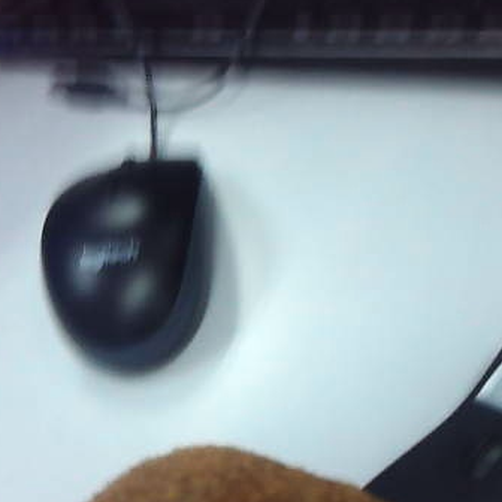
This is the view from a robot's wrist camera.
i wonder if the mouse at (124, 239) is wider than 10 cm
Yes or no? No
